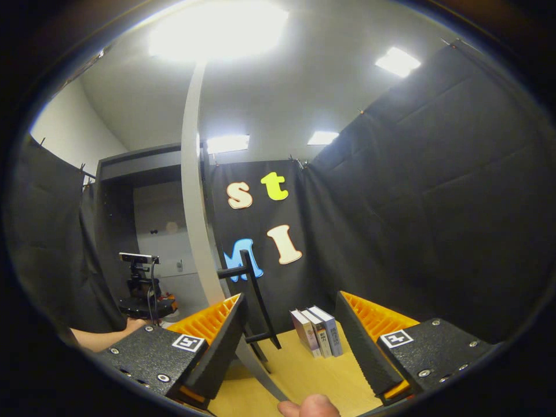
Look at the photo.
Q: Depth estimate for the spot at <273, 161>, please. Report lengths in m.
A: around 1.580 m
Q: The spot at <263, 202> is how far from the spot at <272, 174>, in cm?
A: around 31.1 cm
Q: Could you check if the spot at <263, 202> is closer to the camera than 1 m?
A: no
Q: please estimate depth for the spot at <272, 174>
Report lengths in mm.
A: around 1507 mm
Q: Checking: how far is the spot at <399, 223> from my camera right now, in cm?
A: around 78.4 cm
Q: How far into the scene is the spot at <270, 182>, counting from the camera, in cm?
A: around 146.0 cm
